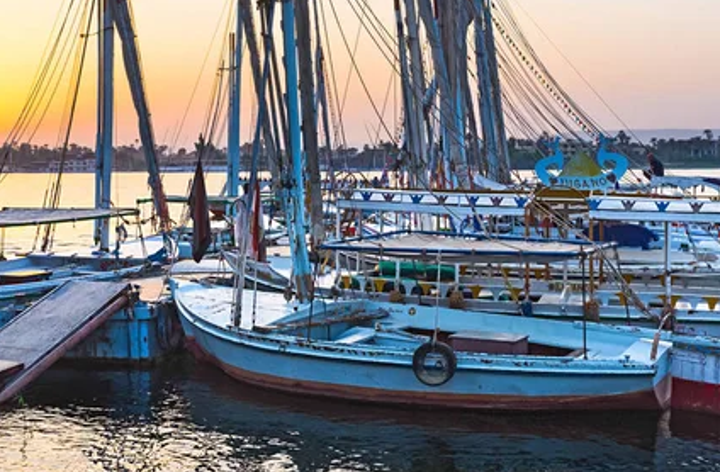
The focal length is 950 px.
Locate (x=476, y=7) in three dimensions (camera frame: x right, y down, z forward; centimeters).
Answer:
(570, -1121, 4627)

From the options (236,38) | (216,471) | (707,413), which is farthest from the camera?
(236,38)

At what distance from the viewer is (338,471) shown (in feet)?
62.6

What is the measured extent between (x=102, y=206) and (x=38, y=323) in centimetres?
1261

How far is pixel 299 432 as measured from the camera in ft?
70.4

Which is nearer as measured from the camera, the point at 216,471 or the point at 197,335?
the point at 216,471

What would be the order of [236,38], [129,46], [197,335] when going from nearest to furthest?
[197,335]
[129,46]
[236,38]

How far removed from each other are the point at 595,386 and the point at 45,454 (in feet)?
39.4

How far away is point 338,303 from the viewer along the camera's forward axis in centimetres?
2537

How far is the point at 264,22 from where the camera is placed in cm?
2634

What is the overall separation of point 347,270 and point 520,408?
393 inches

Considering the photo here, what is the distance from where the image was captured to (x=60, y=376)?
1062 inches

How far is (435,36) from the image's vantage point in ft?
130

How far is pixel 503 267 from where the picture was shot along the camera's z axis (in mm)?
32039

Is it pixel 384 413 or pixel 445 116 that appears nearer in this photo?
pixel 384 413

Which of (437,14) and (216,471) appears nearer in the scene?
(216,471)

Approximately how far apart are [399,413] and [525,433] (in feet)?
9.96

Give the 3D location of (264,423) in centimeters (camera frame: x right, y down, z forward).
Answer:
(-224, 436, 2217)

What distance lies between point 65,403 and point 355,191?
40.7ft

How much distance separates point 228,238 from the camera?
49.9 m

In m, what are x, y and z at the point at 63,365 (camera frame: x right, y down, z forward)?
(-8.77, 3.84, 27.99)

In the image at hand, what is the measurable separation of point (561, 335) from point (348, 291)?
22.4ft

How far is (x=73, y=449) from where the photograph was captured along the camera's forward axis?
2051cm
